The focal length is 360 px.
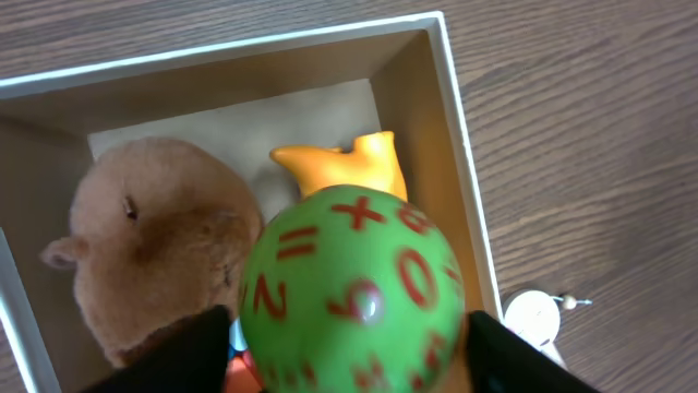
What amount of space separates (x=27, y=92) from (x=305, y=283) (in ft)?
0.42

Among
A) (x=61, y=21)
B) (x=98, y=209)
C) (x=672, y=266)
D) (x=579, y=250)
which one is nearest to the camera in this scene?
(x=98, y=209)

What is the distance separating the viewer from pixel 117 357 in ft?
0.41

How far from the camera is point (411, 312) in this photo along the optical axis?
0.239ft

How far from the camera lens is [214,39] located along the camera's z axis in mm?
223

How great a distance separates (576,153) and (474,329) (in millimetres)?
267

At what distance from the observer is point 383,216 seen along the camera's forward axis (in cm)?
8.2

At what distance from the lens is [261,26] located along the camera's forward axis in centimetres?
22.9

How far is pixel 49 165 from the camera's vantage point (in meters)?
0.16

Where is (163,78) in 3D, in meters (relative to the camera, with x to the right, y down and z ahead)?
(-0.076, -0.048, 0.142)

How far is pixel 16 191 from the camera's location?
135 mm

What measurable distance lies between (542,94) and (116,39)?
30.3 cm

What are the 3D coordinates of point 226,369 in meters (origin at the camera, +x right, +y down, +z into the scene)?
(-0.033, 0.045, 0.093)

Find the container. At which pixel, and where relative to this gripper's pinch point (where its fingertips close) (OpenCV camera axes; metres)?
(420,120), offset (0.038, -0.075, 0.093)

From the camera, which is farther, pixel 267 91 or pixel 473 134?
pixel 473 134

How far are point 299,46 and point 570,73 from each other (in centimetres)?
24.8

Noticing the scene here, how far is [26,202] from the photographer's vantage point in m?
0.14

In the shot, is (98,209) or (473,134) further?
(473,134)
